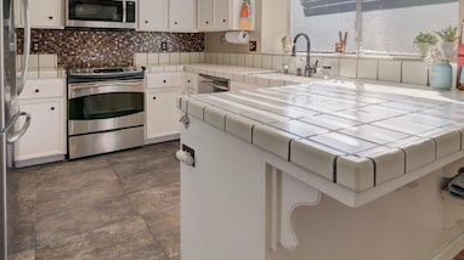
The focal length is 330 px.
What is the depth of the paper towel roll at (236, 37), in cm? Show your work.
Opposite edges: (224, 37), (249, 37)
Real size ≈ 29.0 cm
Size in the image = 249 - 224 = 25 px
Depth = focal length * real size / size in the image = 330 * 29.0 / 25 = 382.8 cm
